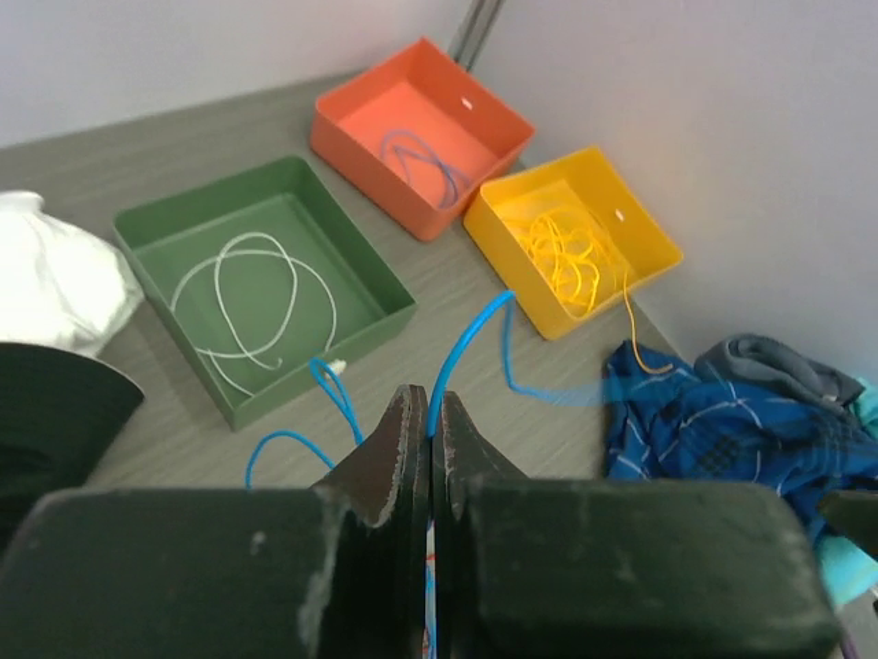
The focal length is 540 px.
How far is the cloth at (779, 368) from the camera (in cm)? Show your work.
Actual size ≈ 4.5 cm
Edge pixels: (774, 390), (786, 347)
Size in pixels = √((786 - 774)² + (390 - 347)²) = 45 px
Distance from the camera = focal length · actual size / size in pixels = 540 · 4.5 / 45 = 54.0 cm
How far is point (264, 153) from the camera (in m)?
0.578
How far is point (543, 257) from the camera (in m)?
0.625
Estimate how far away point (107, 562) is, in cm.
3.1
